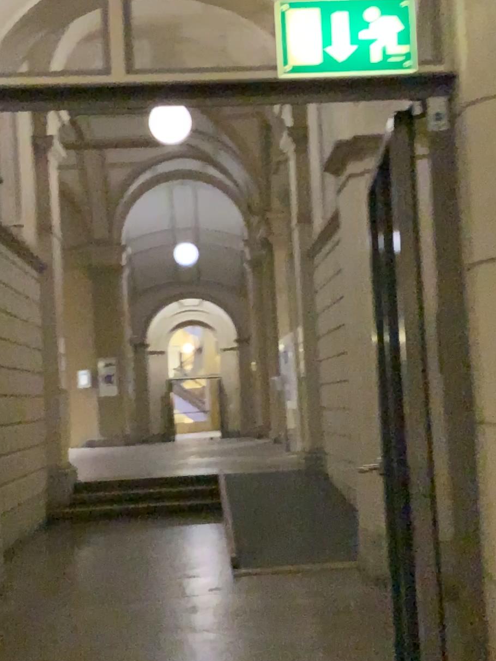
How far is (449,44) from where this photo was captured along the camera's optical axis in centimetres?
230

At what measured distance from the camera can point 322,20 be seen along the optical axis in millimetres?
2313

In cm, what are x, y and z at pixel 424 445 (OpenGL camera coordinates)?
(55, -36, -268)

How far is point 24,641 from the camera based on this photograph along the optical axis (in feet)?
15.3

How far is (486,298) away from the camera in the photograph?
7.34ft

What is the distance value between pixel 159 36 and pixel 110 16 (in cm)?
14

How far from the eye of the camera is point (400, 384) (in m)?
2.77

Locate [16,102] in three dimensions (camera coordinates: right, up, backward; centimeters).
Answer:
(-61, 60, -232)

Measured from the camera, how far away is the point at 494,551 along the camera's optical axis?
219 cm

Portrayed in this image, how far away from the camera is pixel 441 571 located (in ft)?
7.87

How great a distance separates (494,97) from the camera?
2187 millimetres

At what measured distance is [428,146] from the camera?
2455mm

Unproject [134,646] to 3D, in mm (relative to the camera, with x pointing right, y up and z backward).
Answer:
(-594, -1654, -4540)
